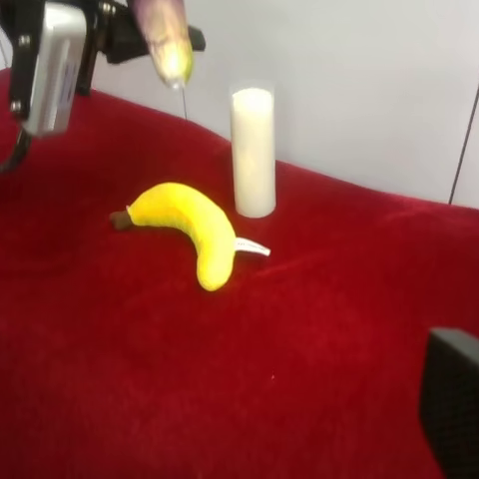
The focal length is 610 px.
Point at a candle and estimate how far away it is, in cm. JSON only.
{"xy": [253, 104], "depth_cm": 62.9}
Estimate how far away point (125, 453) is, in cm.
49.4
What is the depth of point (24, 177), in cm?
78.6
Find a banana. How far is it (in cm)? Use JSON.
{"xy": [171, 205], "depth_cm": 68.3}
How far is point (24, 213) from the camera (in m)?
0.731
